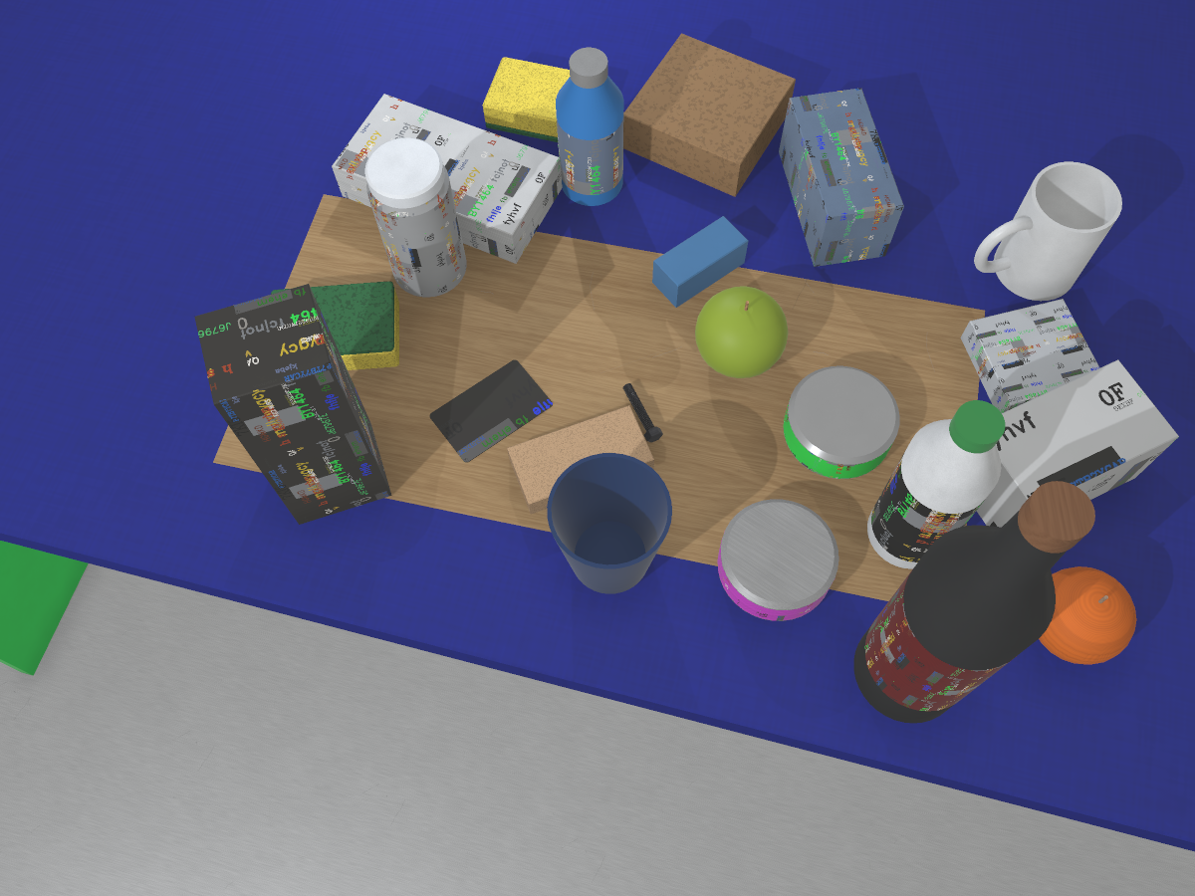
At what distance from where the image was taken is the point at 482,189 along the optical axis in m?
0.921

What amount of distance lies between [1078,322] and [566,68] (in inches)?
20.30

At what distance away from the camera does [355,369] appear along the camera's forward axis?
0.893 m

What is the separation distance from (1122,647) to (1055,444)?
0.478 ft

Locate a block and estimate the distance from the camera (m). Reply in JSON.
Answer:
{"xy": [699, 261], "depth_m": 0.896}

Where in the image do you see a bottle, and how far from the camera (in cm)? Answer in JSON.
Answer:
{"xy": [591, 130], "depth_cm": 87.7}

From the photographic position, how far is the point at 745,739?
1.587 m

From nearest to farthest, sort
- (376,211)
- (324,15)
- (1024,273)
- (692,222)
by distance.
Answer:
(376,211) → (1024,273) → (692,222) → (324,15)

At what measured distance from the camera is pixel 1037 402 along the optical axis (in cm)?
78.9

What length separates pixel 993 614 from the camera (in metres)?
0.578

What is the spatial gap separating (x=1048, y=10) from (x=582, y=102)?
512 mm

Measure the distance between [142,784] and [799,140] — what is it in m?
1.289

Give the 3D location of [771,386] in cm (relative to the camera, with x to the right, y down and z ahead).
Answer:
(14.1, -5.0, 88.2)

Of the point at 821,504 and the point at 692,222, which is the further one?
the point at 692,222

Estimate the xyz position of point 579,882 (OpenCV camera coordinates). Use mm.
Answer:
(-25, 600, 1507)

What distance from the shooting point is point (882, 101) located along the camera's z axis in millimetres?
1011

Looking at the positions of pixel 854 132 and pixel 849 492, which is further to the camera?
pixel 854 132

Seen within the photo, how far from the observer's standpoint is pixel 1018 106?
39.60 inches

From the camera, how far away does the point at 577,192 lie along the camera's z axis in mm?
952
